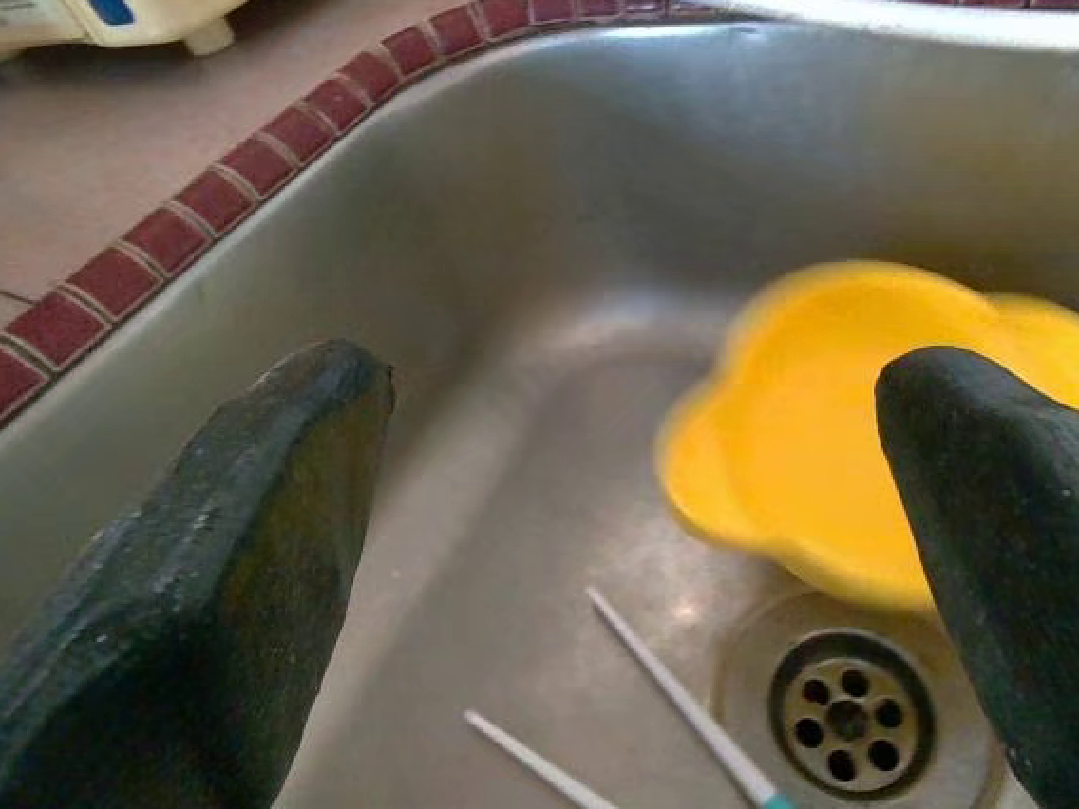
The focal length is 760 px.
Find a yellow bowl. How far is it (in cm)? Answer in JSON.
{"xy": [776, 468], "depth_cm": 23.8}
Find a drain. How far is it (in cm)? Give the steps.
Position in the image: (851, 714)
Edges: (770, 713), (931, 713)
Span in the image = 931 − 770 = 161 px
Real span ≈ 5.0 cm
Distance from the camera = focal length × real span / span in the image = 760 × 5.0 / 161 = 23.6 cm
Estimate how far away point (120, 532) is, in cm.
6.0
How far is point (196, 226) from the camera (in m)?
0.230
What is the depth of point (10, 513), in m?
0.193
